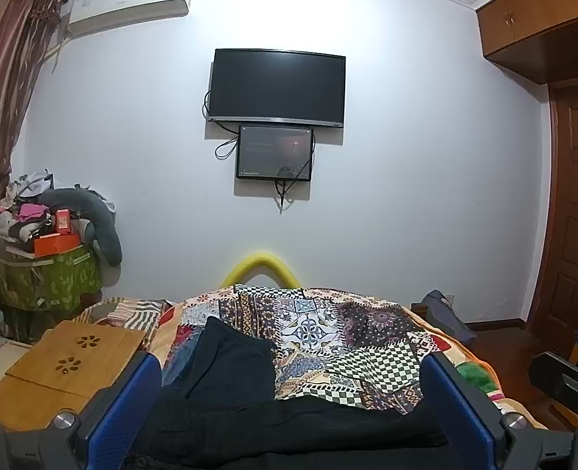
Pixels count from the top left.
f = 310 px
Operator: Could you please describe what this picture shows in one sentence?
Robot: A robot gripper with blue fingers faces a bed with a patchwork cover and dark clothing on it, in a room with two dark screens on a pale wall and a pile of clothes to the left.
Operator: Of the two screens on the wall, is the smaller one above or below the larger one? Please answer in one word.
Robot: Below
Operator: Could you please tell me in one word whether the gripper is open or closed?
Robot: Open
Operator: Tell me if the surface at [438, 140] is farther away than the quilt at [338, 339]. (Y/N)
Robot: Y.
